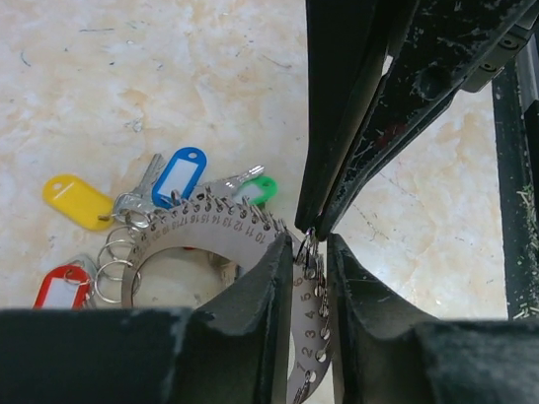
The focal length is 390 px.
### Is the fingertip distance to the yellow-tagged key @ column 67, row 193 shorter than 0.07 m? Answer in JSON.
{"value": false}

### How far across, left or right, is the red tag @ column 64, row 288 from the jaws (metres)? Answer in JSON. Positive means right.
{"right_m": -0.131}

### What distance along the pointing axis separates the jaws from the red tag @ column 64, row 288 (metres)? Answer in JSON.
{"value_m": 0.010}

